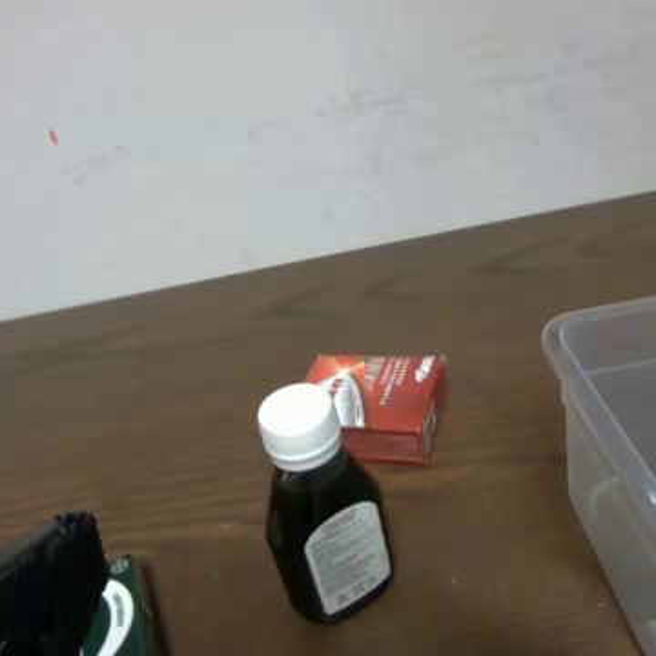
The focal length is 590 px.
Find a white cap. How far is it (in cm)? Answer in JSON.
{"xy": [297, 412], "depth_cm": 22.2}
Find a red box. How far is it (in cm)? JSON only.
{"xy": [387, 389], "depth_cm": 35.1}
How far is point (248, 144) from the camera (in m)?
0.545
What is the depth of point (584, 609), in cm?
25.2
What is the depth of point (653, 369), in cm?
27.1
